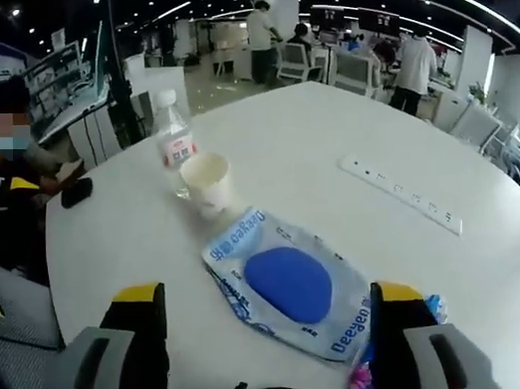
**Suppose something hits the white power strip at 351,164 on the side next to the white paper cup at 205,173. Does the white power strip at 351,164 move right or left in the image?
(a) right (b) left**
a

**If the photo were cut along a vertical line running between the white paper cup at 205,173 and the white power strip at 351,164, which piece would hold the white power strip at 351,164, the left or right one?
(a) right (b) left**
a

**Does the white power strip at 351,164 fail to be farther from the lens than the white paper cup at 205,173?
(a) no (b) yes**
a

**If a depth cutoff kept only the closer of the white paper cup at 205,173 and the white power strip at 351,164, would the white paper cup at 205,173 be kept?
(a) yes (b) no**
a

